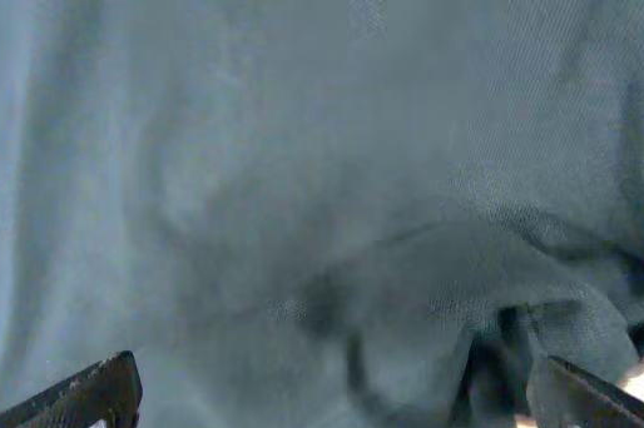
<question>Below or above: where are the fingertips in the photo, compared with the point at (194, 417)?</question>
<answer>In the photo, the fingertips are above the point at (194, 417).</answer>
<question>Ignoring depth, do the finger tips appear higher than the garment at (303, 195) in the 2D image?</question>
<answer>No.</answer>
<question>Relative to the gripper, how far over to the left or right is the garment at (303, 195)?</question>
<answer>I'd say 1.6 cm left.</answer>
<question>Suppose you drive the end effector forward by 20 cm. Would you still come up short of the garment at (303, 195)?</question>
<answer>No</answer>
